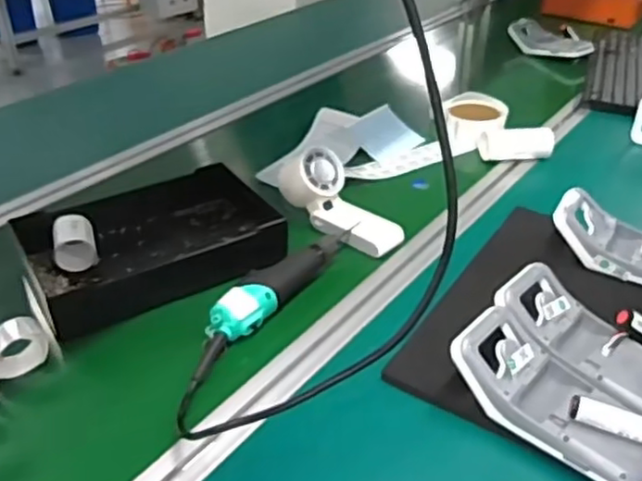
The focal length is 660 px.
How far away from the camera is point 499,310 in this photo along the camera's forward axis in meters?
0.566

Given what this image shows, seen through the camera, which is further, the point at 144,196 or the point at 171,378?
the point at 144,196

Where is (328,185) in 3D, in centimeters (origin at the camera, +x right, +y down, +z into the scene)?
(0.9, -6.5, 78.4)

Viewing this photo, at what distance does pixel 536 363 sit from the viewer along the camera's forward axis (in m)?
0.550

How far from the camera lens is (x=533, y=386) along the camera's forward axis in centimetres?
55.2

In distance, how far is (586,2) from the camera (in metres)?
1.542

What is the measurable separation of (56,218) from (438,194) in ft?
1.520

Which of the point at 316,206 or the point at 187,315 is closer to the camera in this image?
the point at 187,315

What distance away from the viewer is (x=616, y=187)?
0.958 metres

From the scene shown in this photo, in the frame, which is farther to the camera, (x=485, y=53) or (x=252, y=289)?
(x=485, y=53)

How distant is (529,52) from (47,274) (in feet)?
3.450

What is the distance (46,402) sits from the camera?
58.9cm

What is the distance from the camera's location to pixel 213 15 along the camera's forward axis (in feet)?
8.949

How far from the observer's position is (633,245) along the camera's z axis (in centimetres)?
72.8

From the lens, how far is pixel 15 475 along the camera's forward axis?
1.712 feet

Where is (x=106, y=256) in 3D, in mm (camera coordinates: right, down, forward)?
(-234, 18, 733)

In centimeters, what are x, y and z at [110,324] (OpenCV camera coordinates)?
(-21.1, 8.4, 67.4)

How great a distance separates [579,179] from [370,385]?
0.567 metres

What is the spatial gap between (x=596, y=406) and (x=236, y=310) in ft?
1.054

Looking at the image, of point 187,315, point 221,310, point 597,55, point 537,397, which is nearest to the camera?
point 537,397

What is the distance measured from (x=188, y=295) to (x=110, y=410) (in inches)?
6.17

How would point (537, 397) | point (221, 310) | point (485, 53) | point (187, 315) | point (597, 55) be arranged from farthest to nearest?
1. point (485, 53)
2. point (597, 55)
3. point (187, 315)
4. point (221, 310)
5. point (537, 397)

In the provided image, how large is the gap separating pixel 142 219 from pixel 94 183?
174 millimetres
